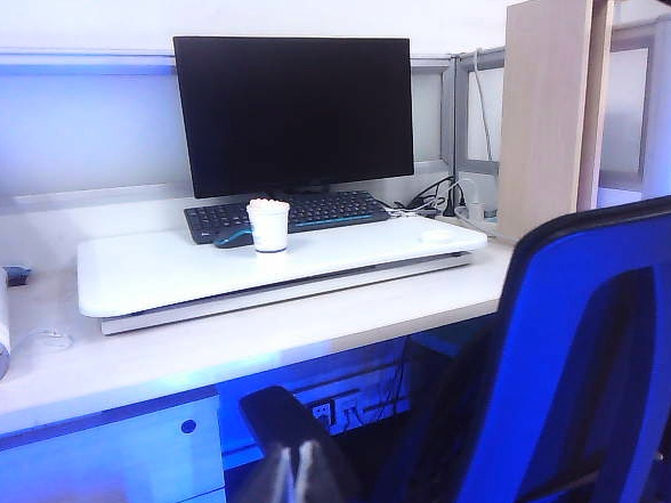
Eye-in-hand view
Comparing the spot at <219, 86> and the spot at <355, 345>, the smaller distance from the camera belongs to the spot at <355, 345>.
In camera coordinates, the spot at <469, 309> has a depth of 84.9 centimeters.
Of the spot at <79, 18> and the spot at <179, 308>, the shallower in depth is the spot at <179, 308>.
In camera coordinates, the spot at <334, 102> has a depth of 123.2 centimeters.
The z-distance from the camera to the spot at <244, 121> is 117.3 centimeters.
